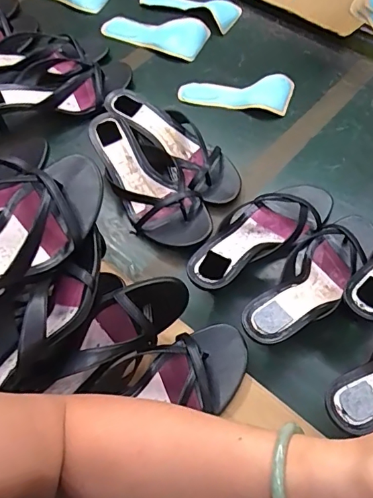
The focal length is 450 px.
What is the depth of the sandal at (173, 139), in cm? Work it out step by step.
Opposite edges: (119, 89), (236, 197)
Actual span ≈ 23.2 cm
Span in the image = √((236 − 119)² + (197 − 89)²) = 159 px
Distance from the camera = focal length × actual span ÷ span in the image = 450 × 23.2 ÷ 159 = 65.7 cm
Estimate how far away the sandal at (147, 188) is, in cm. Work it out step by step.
Opposite edges: (97, 116), (190, 245)
Actual span ≈ 21.9 cm
Span in the image = √((190 − 97)² + (245 − 116)²) = 159 px
Distance from the camera = focal length × actual span ÷ span in the image = 450 × 21.9 ÷ 159 = 62.0 cm
